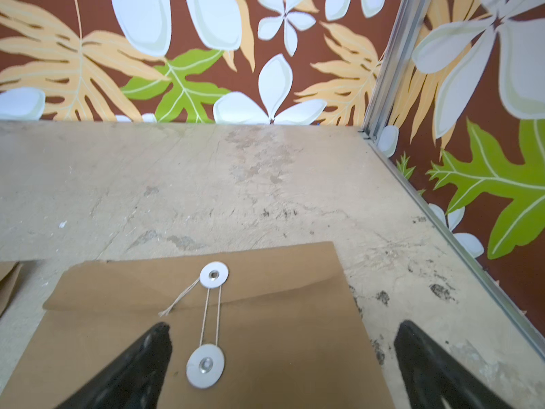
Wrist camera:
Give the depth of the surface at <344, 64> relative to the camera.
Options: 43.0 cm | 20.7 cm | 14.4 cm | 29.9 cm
43.0 cm
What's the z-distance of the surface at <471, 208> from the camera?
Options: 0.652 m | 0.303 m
0.303 m
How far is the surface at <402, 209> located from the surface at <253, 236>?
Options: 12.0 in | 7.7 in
7.7 in
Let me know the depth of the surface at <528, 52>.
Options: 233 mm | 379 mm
233 mm
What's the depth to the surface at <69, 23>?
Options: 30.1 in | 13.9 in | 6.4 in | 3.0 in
13.9 in
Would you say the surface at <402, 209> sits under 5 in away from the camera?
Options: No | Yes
No
